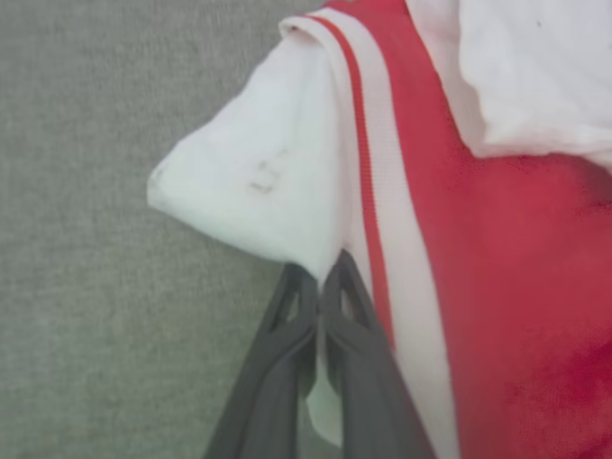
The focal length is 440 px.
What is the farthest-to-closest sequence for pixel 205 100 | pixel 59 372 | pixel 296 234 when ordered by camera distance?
pixel 205 100 > pixel 59 372 > pixel 296 234

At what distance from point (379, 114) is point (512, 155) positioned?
42mm

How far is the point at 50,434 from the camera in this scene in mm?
120

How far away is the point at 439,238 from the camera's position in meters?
0.122

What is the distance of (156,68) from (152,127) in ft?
0.073

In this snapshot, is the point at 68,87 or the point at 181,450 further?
the point at 68,87

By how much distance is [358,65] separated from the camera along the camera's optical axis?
0.427 ft

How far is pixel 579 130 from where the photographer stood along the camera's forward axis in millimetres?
119

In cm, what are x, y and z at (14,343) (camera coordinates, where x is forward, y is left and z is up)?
(12.5, 7.9, -3.1)

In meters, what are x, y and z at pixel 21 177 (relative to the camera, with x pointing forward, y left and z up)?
(0.138, 0.086, 0.016)

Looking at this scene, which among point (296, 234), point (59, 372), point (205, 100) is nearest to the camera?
point (296, 234)

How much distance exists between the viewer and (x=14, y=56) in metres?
0.151

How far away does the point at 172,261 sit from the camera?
0.130 metres

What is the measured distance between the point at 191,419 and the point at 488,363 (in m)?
0.080

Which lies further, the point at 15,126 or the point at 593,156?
the point at 15,126

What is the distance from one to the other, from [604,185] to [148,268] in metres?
0.138

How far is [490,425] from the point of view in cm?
10.5

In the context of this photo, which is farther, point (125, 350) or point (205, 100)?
point (205, 100)

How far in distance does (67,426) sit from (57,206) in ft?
0.203

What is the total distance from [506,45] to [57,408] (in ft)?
0.536

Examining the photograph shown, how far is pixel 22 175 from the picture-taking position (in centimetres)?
13.8

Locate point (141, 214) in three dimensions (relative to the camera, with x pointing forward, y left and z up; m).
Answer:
(0.134, 0.048, 0.005)

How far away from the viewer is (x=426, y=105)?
133 mm
